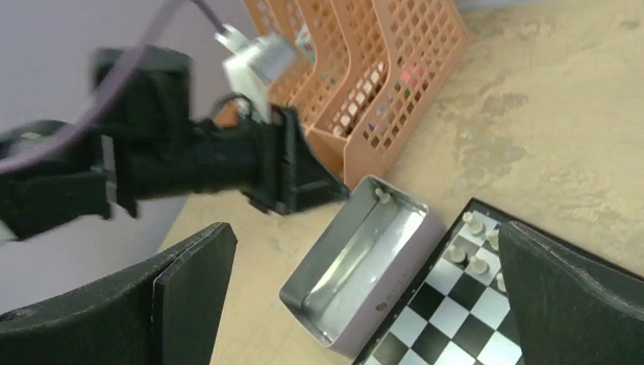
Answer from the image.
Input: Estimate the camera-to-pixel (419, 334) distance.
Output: Maybe 17.9 inches.
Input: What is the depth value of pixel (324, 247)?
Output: Maybe 22.4 inches.
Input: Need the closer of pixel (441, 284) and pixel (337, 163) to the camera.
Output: Going with pixel (441, 284).
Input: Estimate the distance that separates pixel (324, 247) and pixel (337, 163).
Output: Best guess: 5.8 inches.
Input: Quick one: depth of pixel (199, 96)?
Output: Maybe 36.9 inches.
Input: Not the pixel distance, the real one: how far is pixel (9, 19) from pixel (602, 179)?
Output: ~32.7 inches
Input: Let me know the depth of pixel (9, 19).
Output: 28.1 inches, roughly.
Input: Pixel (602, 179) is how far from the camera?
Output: The depth is 17.2 inches.
